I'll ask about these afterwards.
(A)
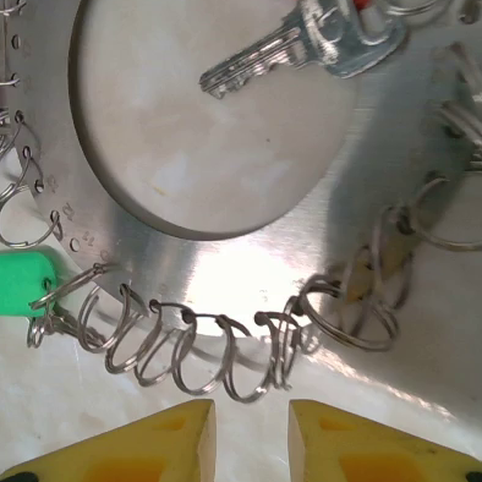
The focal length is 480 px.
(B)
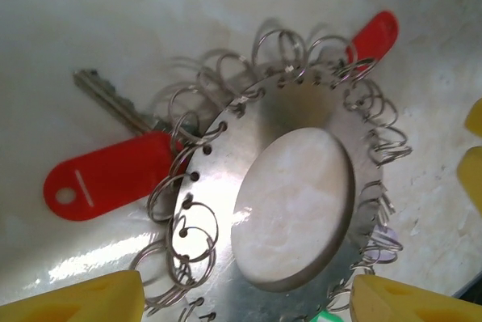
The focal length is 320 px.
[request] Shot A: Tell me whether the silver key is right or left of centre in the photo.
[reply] Right.
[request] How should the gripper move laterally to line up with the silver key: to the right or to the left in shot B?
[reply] Left.
